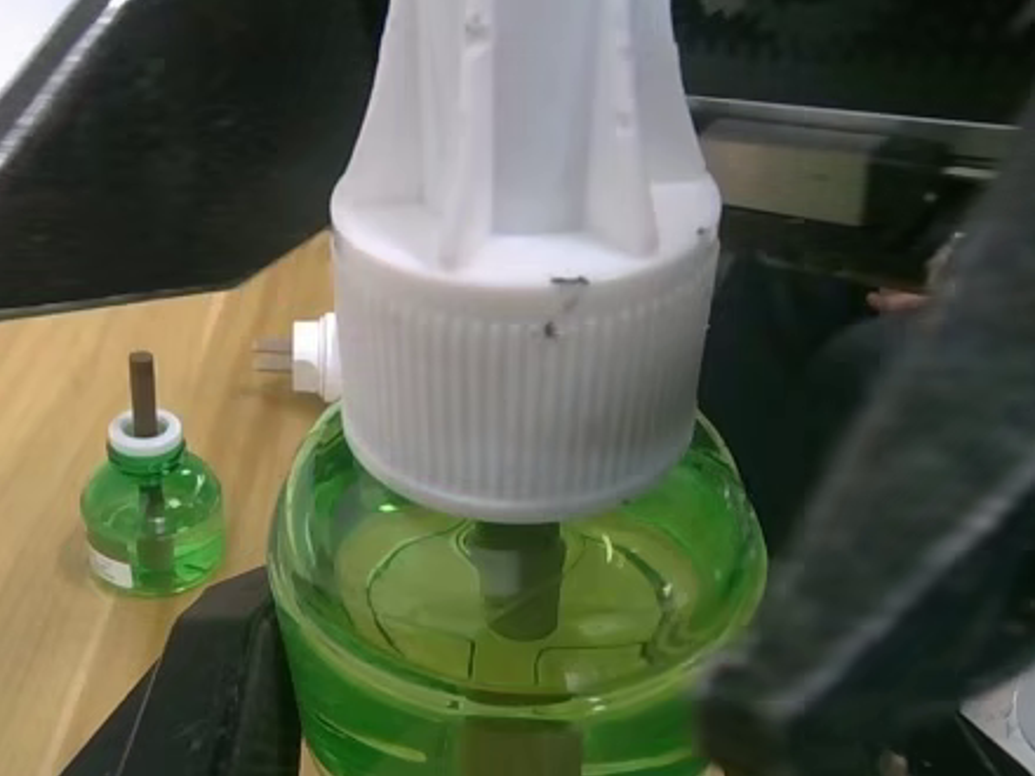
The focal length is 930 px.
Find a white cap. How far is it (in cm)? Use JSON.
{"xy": [530, 201], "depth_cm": 5.5}
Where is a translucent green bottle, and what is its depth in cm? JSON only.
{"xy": [478, 730], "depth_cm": 7.0}
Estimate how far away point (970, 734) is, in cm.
6.5
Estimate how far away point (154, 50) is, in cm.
6.7
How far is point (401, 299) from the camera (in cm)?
5.7
